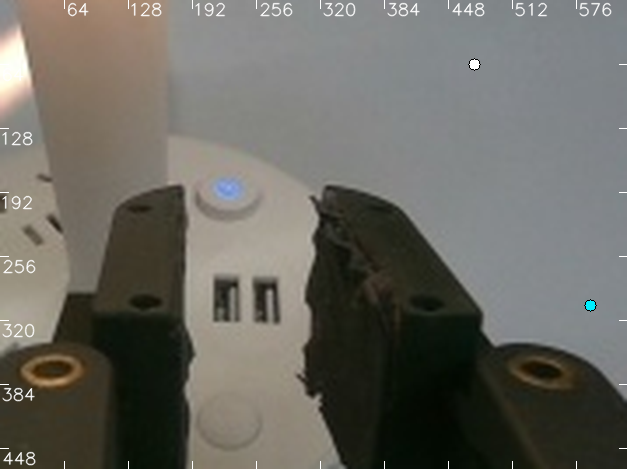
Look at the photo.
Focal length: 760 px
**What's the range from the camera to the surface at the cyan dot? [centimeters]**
Approximately 22.1 centimetres.

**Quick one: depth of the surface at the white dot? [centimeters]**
I'd estimate 29.7 centimetres.

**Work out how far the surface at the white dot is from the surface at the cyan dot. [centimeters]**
It's about 11.3 centimetres.

